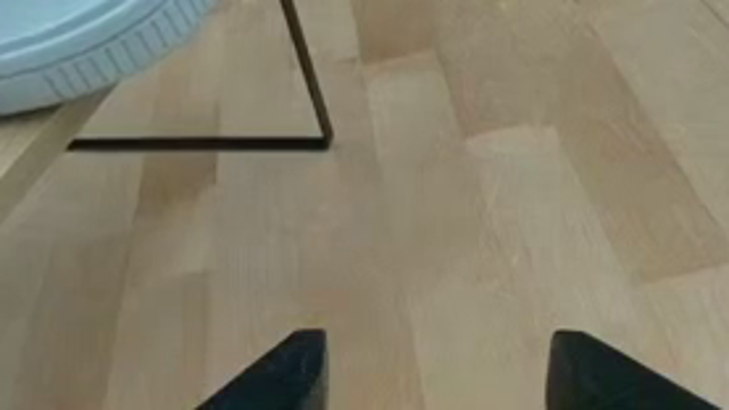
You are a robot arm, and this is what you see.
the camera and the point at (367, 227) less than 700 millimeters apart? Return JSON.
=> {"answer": true}
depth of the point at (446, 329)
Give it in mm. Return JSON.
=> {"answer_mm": 364}
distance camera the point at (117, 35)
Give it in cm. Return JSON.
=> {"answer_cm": 25.3}
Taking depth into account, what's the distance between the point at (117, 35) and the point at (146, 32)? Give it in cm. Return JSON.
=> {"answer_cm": 0.9}
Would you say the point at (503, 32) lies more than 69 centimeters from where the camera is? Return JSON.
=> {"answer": false}
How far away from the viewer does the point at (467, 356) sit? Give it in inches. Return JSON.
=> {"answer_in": 13.9}
